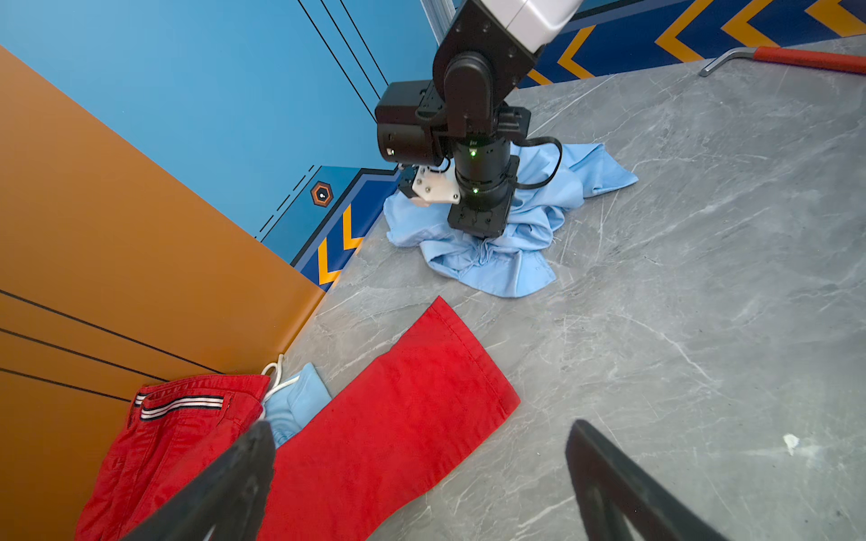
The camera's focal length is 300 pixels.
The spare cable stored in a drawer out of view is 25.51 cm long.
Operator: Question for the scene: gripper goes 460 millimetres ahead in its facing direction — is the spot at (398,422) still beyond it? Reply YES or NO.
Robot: NO
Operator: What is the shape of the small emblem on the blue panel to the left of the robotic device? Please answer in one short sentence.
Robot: The small emblem is hexagonal.
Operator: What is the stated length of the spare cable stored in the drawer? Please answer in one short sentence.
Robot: The spare cable is stated to be 25.51 cm long.
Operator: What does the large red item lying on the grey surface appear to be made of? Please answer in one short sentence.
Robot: It appears to be made of fabric.
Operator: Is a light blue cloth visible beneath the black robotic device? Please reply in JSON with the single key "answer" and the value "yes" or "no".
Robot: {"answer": "yes"}
